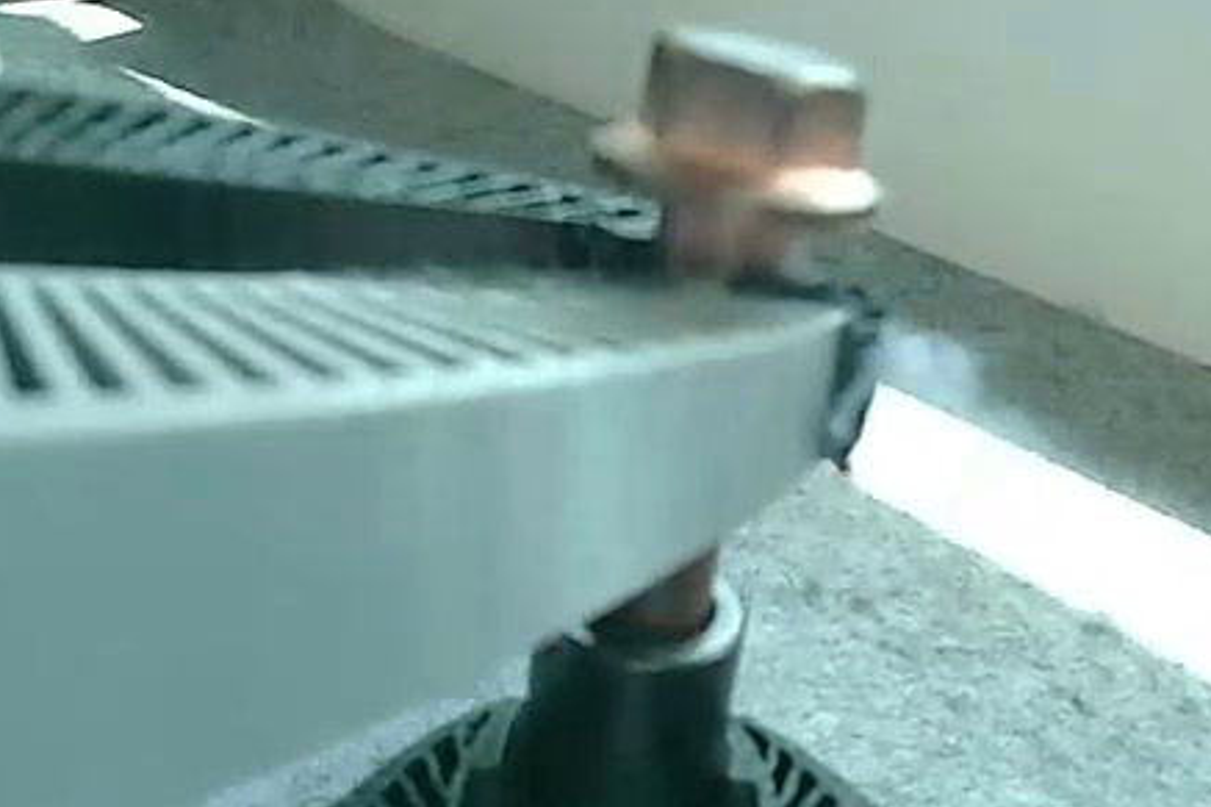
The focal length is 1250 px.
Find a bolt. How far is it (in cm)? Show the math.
Location: (746, 126)
Endpoints: (608, 168), (862, 125)
Size in pixels = √((862 − 608)² + (168 − 125)²) = 258 px
Actual size ≈ 1.9 cm
Distance from the camera = focal length × actual size / size in pixels = 1250 × 1.9 / 258 = 9.2 cm
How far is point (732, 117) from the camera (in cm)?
8.9
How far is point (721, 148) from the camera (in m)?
0.090
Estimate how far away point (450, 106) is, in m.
0.593
